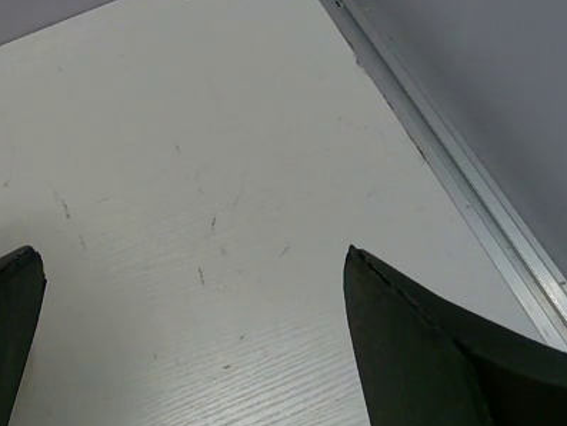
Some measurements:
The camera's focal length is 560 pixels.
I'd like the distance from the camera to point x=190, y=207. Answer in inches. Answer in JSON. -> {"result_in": 17}
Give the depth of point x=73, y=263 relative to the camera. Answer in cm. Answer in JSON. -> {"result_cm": 42}
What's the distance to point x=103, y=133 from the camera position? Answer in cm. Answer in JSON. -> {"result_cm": 48}
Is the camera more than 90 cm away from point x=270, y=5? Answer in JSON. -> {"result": false}
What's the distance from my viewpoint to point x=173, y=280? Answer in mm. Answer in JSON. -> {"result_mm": 406}
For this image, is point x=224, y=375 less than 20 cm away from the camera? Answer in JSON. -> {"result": false}
